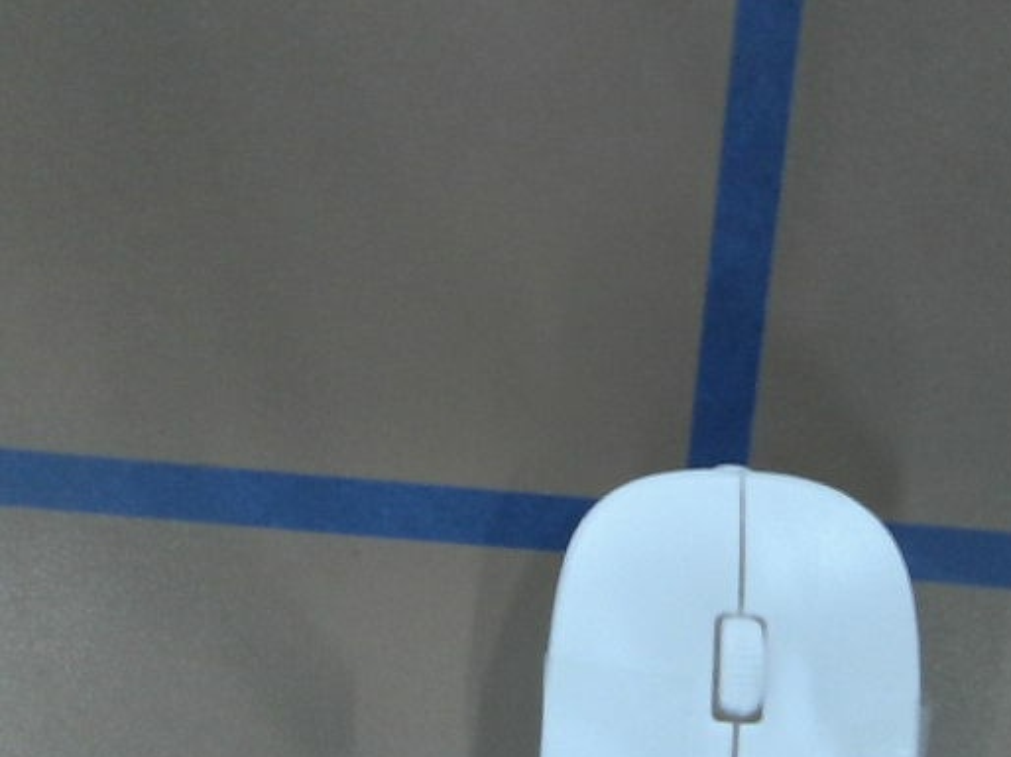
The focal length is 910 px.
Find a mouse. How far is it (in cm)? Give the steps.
Location: (732, 693)
Edges: (545, 663), (919, 663)
Size in pixels = 919 - 545 = 374 px
Actual size ≈ 5.5 cm
Distance from the camera = focal length × actual size / size in pixels = 910 × 5.5 / 374 = 13.4 cm
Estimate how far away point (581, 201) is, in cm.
14.6
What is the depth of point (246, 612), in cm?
16.0
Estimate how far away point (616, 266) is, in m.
0.148
